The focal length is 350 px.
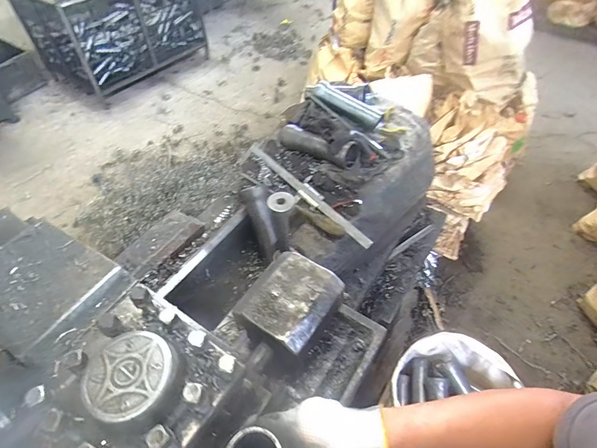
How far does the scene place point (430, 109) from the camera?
5.549 ft

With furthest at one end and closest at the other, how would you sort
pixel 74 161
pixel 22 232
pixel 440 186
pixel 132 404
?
pixel 74 161 > pixel 440 186 > pixel 22 232 > pixel 132 404

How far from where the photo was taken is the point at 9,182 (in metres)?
2.05

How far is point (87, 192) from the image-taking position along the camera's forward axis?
1979mm

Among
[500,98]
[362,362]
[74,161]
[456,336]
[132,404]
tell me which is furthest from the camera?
[74,161]

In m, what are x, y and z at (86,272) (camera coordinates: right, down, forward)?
(-0.357, 0.081, 0.596)

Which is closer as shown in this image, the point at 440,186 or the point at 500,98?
the point at 440,186

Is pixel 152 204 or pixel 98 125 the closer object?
pixel 152 204

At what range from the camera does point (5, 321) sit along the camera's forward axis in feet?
1.76

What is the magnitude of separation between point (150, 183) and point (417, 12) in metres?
1.55

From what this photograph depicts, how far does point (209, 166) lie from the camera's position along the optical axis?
1882 millimetres

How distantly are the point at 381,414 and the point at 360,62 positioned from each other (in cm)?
209.6

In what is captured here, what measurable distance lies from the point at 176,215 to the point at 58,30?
2.25m

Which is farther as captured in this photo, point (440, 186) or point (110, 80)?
point (110, 80)

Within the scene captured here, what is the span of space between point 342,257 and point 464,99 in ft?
3.46

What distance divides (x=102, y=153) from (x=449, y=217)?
198.8cm

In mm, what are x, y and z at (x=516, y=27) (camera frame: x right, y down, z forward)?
(898, -809, 1457)

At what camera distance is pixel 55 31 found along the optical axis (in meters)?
2.21

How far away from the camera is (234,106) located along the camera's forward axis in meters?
2.48

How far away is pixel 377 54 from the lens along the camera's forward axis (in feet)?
6.48

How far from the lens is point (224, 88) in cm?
258.5

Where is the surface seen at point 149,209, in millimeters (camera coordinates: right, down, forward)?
(-714, -68, 1698)

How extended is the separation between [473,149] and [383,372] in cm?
91.9
